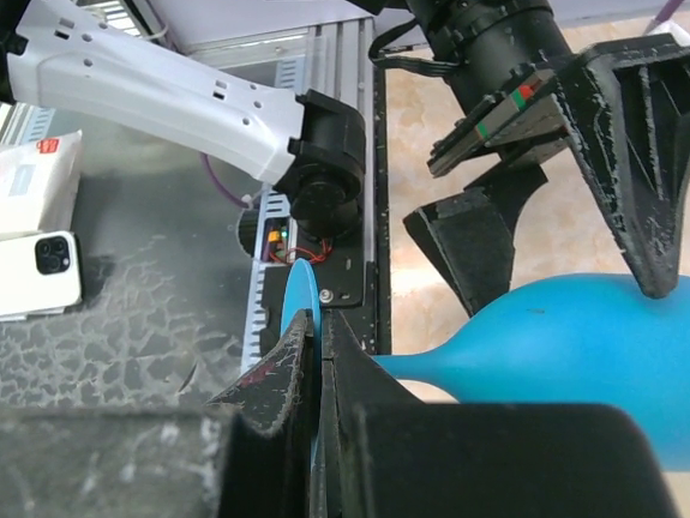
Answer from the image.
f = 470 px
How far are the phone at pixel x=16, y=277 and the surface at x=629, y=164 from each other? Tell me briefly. Around 59cm, point to point.
